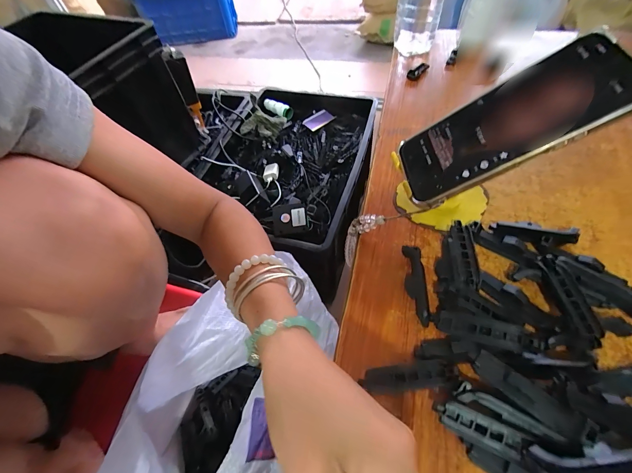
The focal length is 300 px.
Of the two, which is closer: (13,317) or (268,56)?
(13,317)

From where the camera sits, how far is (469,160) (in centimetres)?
25.2

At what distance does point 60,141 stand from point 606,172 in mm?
507

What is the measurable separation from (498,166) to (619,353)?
0.175 metres

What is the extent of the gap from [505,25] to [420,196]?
53.5cm

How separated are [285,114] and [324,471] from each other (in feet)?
3.287

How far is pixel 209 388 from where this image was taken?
0.460 metres

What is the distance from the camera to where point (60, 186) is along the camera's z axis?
0.168 metres

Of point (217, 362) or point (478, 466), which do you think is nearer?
point (478, 466)

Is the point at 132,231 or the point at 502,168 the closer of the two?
the point at 132,231

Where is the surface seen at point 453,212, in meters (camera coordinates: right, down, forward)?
(0.148, -0.026, 0.317)

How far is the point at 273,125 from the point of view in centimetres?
92.6

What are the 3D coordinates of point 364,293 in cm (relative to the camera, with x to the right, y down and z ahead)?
(4.5, 5.3, 27.8)

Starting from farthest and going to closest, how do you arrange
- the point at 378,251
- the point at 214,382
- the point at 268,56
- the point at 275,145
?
the point at 268,56, the point at 275,145, the point at 214,382, the point at 378,251

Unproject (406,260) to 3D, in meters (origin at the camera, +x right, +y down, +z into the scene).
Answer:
(0.089, 0.024, 0.290)

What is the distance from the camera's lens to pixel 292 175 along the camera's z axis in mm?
861

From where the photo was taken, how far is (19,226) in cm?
14.7

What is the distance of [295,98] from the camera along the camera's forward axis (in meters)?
1.013

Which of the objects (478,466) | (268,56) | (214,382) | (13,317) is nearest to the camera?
(13,317)

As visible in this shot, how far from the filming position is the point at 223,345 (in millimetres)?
392

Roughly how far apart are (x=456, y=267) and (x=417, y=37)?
435mm

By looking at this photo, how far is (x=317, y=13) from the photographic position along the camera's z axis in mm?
2197

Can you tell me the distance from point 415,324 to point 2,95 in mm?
309
